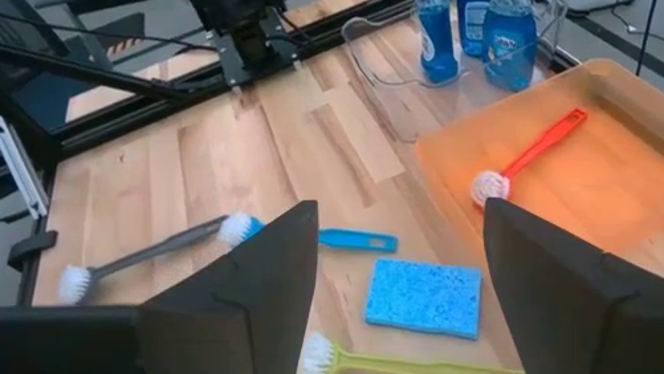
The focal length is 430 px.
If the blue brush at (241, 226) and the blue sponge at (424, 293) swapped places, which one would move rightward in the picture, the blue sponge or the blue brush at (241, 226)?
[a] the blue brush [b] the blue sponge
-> a
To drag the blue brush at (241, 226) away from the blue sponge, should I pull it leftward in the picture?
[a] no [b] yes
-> b
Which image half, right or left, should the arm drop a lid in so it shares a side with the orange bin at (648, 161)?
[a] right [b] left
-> a
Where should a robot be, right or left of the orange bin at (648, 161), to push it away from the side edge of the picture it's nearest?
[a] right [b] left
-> a
